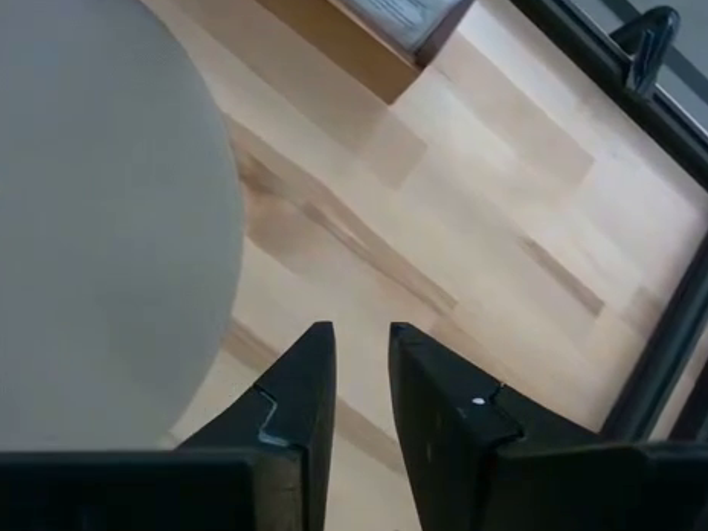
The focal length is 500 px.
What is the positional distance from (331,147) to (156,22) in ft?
0.444

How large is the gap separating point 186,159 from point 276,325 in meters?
0.117

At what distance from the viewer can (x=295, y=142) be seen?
0.323 m

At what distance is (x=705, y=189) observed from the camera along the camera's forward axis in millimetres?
425

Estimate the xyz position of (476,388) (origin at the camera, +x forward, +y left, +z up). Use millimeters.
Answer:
(75, -18, -18)

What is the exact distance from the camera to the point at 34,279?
0.878ft

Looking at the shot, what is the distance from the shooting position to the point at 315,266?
0.319 metres

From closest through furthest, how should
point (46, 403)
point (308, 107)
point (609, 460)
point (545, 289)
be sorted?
point (609, 460) < point (46, 403) < point (308, 107) < point (545, 289)

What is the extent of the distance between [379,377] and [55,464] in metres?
0.302

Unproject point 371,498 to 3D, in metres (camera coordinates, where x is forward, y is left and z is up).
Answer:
(0.316, -0.011, -0.148)

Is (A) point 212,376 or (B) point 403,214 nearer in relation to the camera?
(A) point 212,376

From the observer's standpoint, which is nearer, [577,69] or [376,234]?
[376,234]

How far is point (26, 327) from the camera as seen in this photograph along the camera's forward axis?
0.264m

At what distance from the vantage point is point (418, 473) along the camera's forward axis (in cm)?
8.9

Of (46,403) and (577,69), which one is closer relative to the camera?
(46,403)

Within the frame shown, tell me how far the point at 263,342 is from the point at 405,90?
18.6 cm

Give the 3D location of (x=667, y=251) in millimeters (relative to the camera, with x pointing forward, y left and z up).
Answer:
(407, -248, 12)

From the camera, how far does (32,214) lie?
271 millimetres

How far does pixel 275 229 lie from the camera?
314 millimetres

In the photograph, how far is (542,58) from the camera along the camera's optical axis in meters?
0.390

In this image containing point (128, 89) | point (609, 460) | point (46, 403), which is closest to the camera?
point (609, 460)

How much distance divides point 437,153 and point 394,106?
4.5 centimetres

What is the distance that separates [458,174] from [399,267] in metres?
0.082
